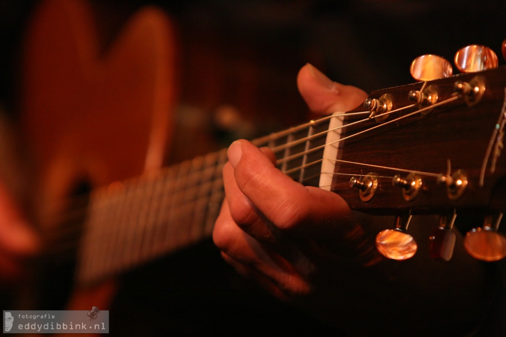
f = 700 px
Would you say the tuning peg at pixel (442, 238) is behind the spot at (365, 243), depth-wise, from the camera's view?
no

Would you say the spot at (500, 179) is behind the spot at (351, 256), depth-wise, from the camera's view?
no

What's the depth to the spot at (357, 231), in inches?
Its depth is about 16.6 in.

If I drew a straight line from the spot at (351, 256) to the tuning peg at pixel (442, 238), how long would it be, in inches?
It comes to 3.6 in.

